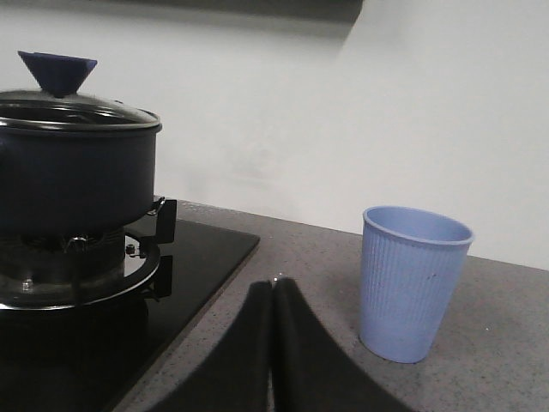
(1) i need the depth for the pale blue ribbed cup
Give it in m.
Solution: 0.283
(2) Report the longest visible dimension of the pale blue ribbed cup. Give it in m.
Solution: 0.121
